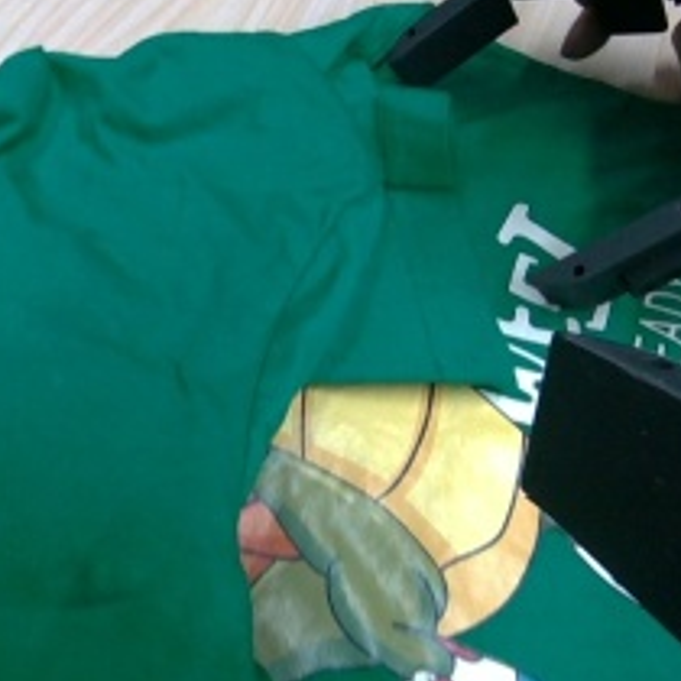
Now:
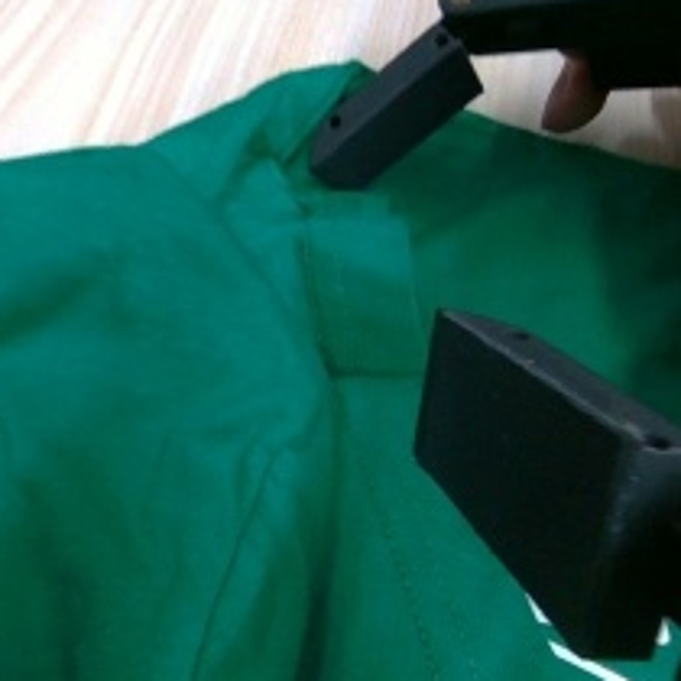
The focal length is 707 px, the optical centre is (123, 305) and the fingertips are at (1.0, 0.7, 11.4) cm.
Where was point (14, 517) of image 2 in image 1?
[186, 220]
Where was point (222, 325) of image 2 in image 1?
[321, 137]
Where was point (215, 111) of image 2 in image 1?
[329, 25]
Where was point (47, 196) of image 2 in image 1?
[217, 54]
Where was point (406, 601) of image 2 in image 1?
[417, 306]
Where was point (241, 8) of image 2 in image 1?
out of view
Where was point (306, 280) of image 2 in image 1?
[377, 125]
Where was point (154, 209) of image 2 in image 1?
[285, 67]
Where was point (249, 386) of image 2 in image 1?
[333, 169]
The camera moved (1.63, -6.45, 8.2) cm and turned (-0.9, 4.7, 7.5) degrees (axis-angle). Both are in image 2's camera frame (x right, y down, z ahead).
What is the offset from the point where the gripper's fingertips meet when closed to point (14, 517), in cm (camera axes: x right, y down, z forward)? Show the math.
Match in image 1: (186, 220)
Lens distortion: small
With the camera's turn undone = (186, 220) rotated by (0.9, -4.7, -7.5) degrees = (116, 205)
Disparity in y = 205 - 517 = -312 px
Pixels from centre = 205 - 305 = -100 px
Depth = (focal length * move down - pixels from centre * move ahead) / disparity = (707 * (-6.45) - (-100) * 8.2) / (-312) = (-4560.15 - (-820)) / (-312) = -3740.15 / (-312) = 12.0 cm
Right of the camera = (x - centre x) * depth / focal length = (14 - 123) * 12.0 / 707 = -1.9 cm
Down from the camera = (y - centre y) * depth / focal length = (517 - 305) * 12.0 / 707 = 3.6 cm
Offset = (right, down, depth) - fingertips = (-1.9, 3.6, 12.0) - (1.0, 0.7, 11.4) = (-2.9, 2.9, 0.6) cm
Between the fingers? no
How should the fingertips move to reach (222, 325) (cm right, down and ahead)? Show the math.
Match in image 1: (321, 137)
Lens distortion: small
With the camera's turn undone = (321, 137) rotated by (0.9, -4.7, -7.5) degrees = (237, 108)
Disparity in y = 108 - 325 = -217 px
Pixels from centre = 108 - 305 = -197 px
Depth = (focal length * move down - pixels from centre * move ahead) / disparity = (707 * (-6.45) - (-197) * 8.2) / (-217) = (-4560.15 - (-1615.4)) / (-217) = -2944.75 / (-217) = 13.6 cm
Right of the camera = (x - centre x) * depth / focal length = (222 - 123) * 13.6 / 707 = 1.9 cm
Down from the camera = (y - centre y) * depth / focal length = (325 - 305) * 13.6 / 707 = 0.4 cm
Offset = (right, down, depth) - fingertips = (1.9, 0.4, 13.6) - (1.0, 0.7, 11.4) = (0.9, -0.3, 2.2) cm
Between the fingers? no
